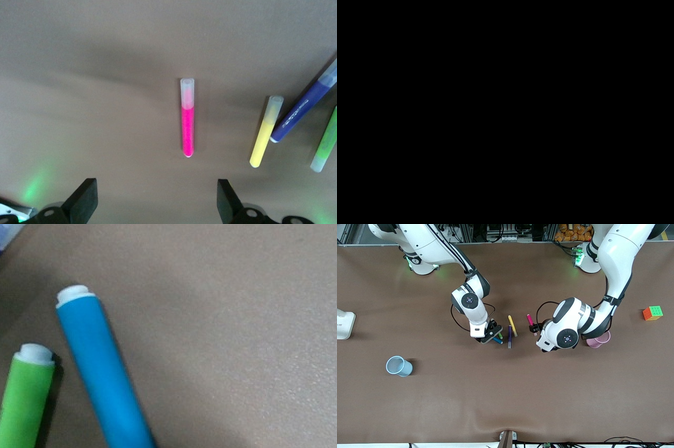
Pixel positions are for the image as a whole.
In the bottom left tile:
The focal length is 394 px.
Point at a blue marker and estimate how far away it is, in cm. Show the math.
Position in the image: (116, 410)
Opposite edges: (109, 444), (148, 429)
Span in the image = √((148 - 109)² + (444 - 429)²) = 42 px
Actual span ≈ 1.5 cm
Depth = focal length · actual span / span in the image = 394 · 1.5 / 42 = 14.1 cm
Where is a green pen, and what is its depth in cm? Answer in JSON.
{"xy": [19, 431], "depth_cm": 13.6}
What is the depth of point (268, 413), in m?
0.147
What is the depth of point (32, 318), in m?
0.149
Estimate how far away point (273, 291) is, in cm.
14.7
